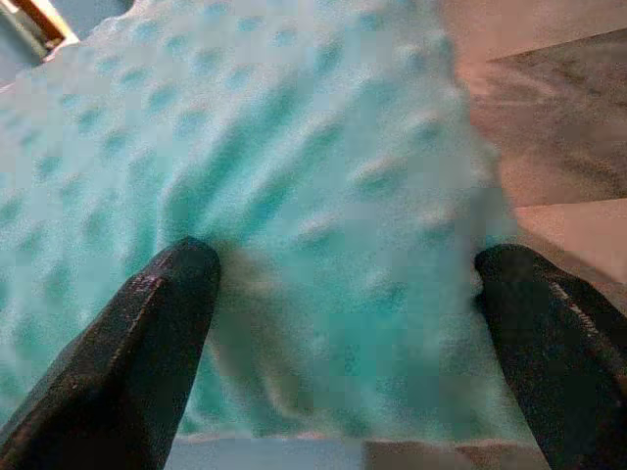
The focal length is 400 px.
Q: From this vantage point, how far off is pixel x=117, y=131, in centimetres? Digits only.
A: 12
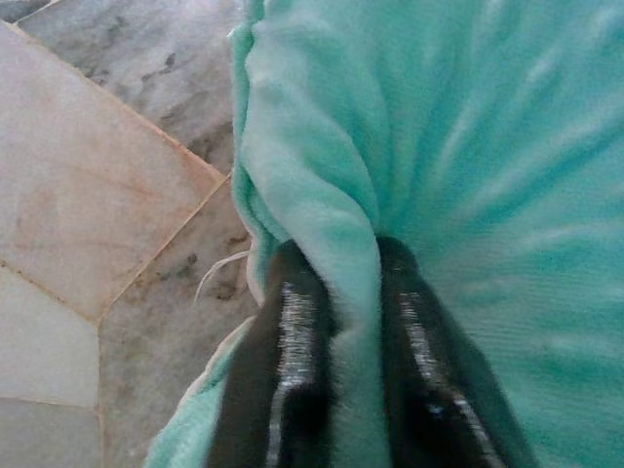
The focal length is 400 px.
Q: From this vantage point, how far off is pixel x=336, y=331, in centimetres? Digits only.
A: 7
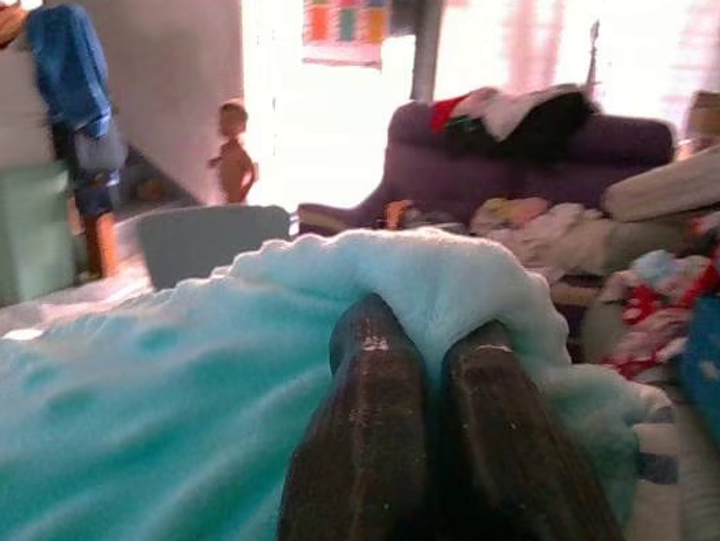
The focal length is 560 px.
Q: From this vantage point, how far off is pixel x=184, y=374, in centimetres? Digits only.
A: 11
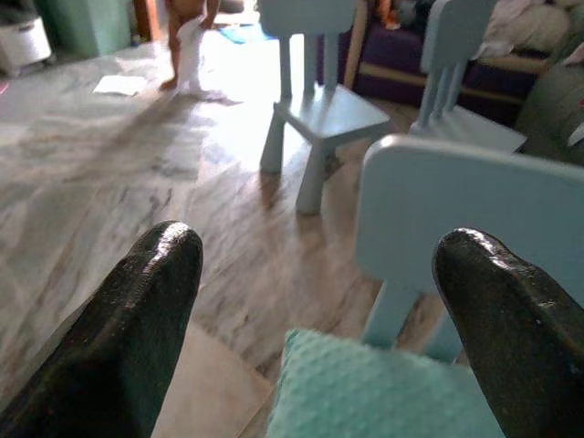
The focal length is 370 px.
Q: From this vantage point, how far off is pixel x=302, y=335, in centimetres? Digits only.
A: 53
